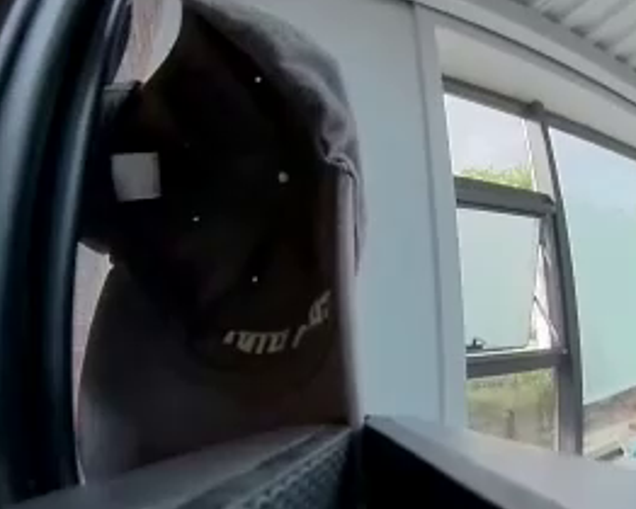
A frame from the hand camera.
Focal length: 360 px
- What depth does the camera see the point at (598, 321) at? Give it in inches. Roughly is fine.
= 76
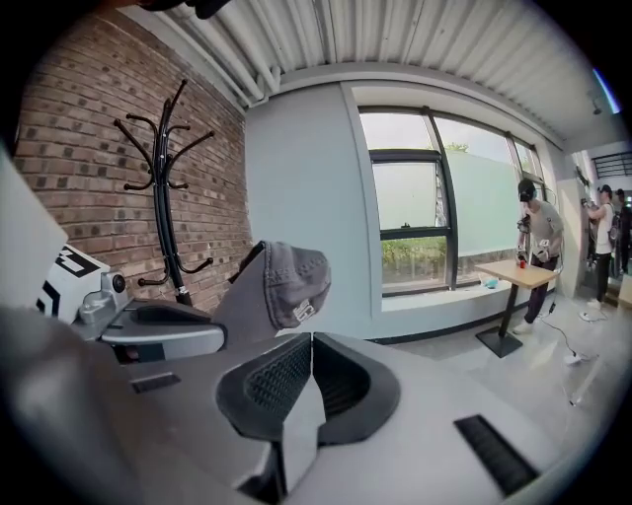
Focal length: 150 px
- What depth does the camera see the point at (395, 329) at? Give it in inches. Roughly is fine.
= 50
